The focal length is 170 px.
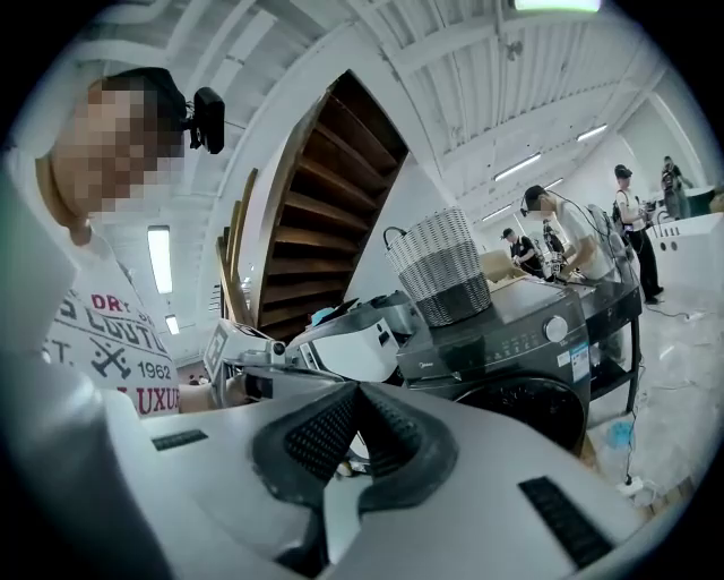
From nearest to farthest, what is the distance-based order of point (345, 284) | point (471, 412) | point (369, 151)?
point (471, 412), point (369, 151), point (345, 284)

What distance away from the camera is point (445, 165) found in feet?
6.293

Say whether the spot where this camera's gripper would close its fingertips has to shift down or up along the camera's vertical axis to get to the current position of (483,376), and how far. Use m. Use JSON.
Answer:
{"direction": "down", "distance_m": 0.178}

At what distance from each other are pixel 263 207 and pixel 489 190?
447.9 cm

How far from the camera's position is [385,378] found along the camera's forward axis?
2.632ft

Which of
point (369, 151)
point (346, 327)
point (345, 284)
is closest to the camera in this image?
point (346, 327)

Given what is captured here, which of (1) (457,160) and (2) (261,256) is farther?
(1) (457,160)

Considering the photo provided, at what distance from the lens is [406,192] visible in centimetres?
169.7

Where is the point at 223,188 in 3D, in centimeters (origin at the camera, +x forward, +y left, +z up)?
(97.8, 108.6, 82.1)

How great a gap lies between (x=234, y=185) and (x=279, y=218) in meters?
0.565

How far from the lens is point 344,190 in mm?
1343

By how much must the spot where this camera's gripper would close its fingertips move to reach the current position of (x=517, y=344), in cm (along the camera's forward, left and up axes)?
(23.1, -40.4, -7.8)

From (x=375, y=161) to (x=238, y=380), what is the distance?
1.971 metres

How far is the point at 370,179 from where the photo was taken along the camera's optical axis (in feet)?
4.962

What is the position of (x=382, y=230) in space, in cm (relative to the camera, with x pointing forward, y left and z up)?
(186.6, -23.0, 72.3)

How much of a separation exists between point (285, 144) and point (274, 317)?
1.436 m

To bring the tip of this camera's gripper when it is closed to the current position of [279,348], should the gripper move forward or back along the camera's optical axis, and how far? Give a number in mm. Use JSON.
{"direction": "forward", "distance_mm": 99}

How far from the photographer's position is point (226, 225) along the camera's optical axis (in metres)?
1.335

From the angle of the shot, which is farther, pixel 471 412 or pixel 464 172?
pixel 464 172

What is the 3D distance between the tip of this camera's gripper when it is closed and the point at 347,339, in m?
0.727

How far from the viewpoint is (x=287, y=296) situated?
150.1 cm

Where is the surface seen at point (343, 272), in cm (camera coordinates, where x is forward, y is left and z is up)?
(212.2, 24.5, 27.0)

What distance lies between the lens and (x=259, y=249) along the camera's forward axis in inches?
44.76

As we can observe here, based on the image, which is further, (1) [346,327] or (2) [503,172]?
(2) [503,172]

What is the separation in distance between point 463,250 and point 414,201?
1.405m

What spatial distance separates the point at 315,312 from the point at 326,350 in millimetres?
1172

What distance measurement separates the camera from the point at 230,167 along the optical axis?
0.864m
